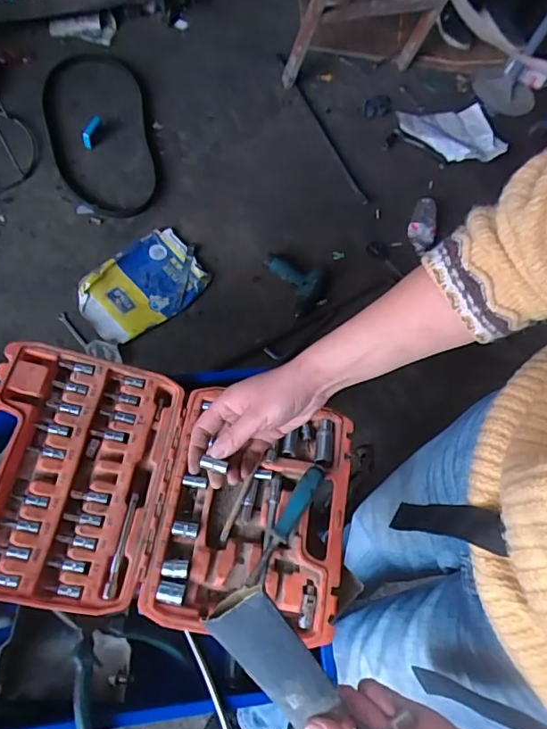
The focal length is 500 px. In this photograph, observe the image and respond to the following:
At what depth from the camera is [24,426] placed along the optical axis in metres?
0.500

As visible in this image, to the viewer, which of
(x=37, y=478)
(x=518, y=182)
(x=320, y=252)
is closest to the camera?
(x=518, y=182)

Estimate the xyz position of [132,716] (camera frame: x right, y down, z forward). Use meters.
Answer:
(-0.129, 0.322, 0.462)

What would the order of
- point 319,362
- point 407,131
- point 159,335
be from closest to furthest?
point 319,362 < point 159,335 < point 407,131

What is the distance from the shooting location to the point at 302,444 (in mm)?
575

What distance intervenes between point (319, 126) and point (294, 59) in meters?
0.205

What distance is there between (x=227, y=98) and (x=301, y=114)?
0.275 m

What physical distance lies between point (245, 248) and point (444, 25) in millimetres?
1251

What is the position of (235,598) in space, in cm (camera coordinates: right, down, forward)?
(-2.8, 16.9, 36.4)

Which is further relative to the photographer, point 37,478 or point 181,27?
point 181,27

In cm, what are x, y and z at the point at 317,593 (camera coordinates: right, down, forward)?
(4.3, 22.7, 49.9)

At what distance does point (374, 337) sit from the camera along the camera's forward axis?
42.6 centimetres

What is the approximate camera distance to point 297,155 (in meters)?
1.602

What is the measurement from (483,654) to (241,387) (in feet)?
1.086

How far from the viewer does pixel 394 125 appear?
66.73 inches

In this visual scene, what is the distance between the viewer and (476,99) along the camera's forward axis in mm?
1895

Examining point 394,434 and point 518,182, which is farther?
point 394,434

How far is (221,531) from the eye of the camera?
1.712 ft

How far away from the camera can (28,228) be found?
1322mm

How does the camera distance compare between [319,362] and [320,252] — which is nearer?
[319,362]

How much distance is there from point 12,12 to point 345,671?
1.759 metres

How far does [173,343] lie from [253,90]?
0.796 meters

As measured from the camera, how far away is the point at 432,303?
39.9cm
